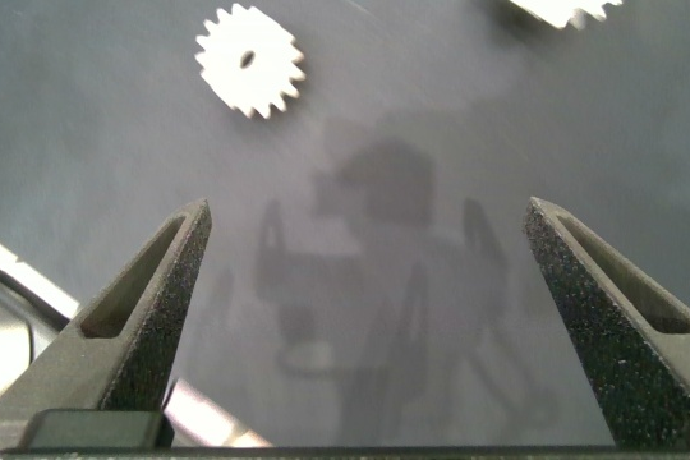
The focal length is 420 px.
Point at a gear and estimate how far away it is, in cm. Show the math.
Position in the image: (251, 55)
Edge pixels: (216, 94), (282, 28)
Size in the image = sqrt((282 - 216)**2 + (94 - 28)**2) = 93 px
Real size ~ 4.2 cm
Distance from the camera = focal length * real size / size in the image = 420 * 4.2 / 93 = 19.0 cm
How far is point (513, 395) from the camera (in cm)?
22.0
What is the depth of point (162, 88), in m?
0.216
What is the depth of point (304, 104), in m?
0.208
